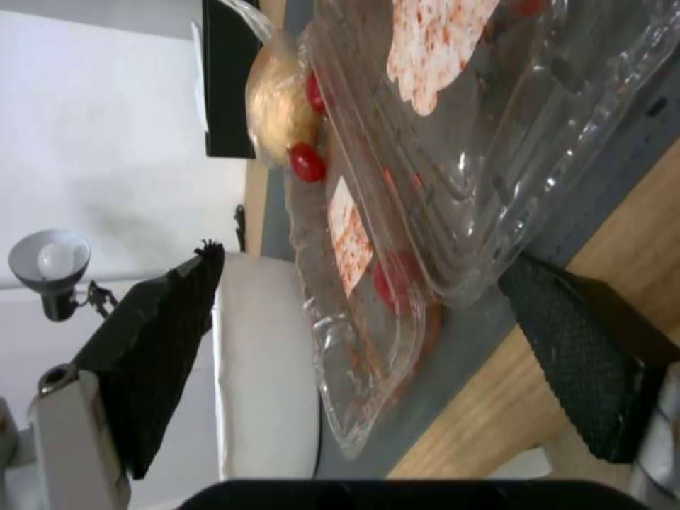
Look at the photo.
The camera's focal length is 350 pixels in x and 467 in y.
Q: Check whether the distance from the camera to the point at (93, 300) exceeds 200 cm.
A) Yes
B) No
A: B
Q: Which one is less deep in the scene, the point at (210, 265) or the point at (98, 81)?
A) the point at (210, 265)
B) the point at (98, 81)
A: A
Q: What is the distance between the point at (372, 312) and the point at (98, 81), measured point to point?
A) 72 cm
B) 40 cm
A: A
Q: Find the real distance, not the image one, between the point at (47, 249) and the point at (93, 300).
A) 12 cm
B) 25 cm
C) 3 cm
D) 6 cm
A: A
